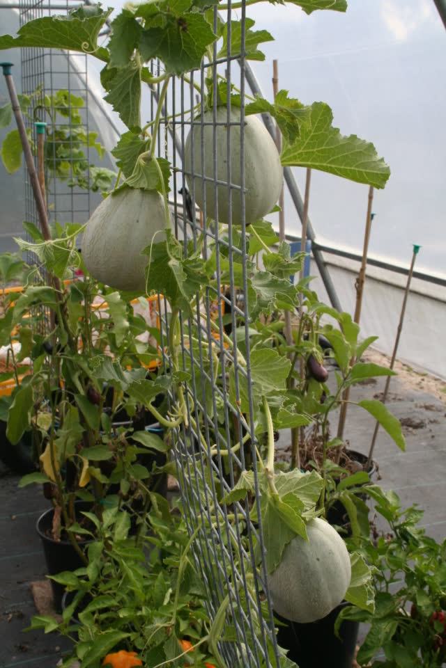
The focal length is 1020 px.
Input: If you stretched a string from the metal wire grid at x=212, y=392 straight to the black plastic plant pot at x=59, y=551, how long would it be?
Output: 122 centimeters.
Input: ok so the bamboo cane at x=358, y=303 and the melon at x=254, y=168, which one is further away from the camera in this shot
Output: The bamboo cane.
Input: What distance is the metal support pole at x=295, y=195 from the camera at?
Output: 408 centimeters.
